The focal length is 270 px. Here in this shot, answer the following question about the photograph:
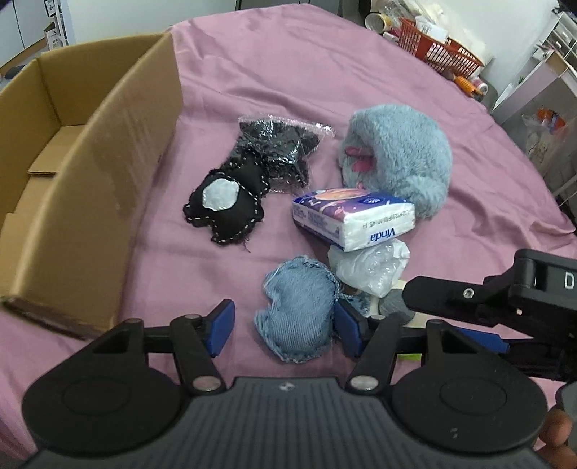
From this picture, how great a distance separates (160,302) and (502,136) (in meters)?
0.532

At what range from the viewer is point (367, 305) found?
141 millimetres

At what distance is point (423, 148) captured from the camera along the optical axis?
0.154m

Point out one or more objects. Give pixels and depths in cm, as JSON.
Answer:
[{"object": "denim pouch", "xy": [299, 314], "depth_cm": 14.1}, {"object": "furry blue-grey plush", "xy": [400, 155], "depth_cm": 15.4}, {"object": "pink sheet", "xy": [289, 65], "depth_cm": 27.8}, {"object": "crumpled white bag", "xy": [371, 267], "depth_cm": 13.8}, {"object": "Vinda tissue pack", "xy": [353, 220], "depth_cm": 12.7}, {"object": "black stitched plush", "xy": [225, 207], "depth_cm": 16.6}]

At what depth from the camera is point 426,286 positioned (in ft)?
0.344

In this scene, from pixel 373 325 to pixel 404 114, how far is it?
0.144 meters

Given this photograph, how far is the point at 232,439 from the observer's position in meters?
0.041

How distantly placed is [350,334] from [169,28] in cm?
47.6

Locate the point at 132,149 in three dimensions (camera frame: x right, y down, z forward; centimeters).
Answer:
(-8.7, -5.1, 12.8)

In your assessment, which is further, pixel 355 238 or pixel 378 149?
pixel 378 149

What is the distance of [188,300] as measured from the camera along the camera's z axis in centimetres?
15.1

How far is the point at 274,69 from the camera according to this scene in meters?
0.269

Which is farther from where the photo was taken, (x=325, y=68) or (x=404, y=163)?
(x=325, y=68)

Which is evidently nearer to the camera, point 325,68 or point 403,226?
point 403,226

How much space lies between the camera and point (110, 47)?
13.3 cm

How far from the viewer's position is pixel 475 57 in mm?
398

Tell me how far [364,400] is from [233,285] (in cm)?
11.9

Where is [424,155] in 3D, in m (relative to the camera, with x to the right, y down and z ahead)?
(0.092, -0.056, 0.154)
